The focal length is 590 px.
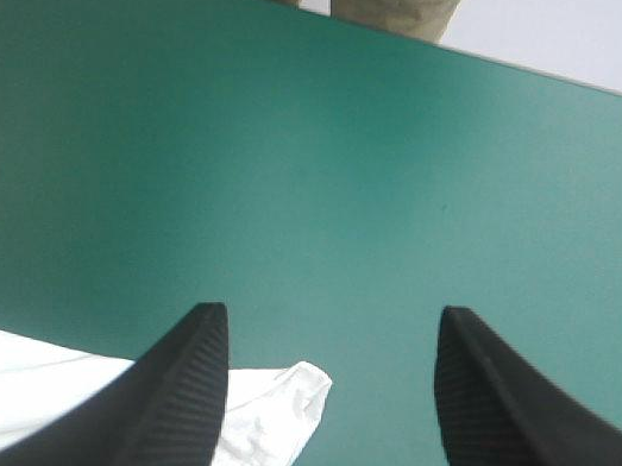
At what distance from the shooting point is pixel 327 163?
1.319ft

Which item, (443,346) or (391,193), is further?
(391,193)

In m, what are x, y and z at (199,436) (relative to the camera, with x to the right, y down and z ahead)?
(-0.019, 0.034, 0.102)

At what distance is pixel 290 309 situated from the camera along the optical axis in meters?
0.361

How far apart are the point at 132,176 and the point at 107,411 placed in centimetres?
32.7

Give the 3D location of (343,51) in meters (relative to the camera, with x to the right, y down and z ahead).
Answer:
(0.025, -0.139, 0.442)

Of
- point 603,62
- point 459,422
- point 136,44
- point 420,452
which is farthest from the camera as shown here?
point 603,62

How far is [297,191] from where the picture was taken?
0.392 metres

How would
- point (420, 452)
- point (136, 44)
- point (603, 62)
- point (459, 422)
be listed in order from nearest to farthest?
point (459, 422)
point (420, 452)
point (136, 44)
point (603, 62)

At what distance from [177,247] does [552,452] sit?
32.1 cm

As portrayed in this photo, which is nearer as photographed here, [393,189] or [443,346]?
[443,346]

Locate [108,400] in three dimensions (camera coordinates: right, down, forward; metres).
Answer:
(-0.028, 0.023, 0.085)

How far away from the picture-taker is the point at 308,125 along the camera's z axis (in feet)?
1.357

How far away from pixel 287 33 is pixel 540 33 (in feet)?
3.910

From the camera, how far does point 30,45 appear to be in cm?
42.8

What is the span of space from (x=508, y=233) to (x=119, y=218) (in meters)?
0.252

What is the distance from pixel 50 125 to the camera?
1.320 ft

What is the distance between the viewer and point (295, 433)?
33.4cm

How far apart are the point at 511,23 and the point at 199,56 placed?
122.4cm

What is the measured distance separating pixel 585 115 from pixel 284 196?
0.761ft

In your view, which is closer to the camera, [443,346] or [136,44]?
[443,346]

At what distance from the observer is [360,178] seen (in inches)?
15.71

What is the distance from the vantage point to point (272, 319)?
358 mm
